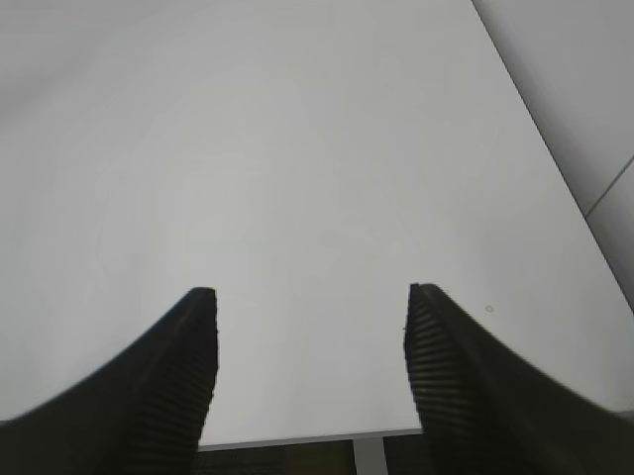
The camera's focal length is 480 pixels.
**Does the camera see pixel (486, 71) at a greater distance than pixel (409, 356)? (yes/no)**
Yes.

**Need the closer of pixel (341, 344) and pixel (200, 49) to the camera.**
pixel (341, 344)

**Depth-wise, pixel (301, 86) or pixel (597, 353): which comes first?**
pixel (597, 353)

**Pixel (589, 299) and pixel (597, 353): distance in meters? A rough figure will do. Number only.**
0.05

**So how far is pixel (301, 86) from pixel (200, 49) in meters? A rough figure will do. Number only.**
0.13

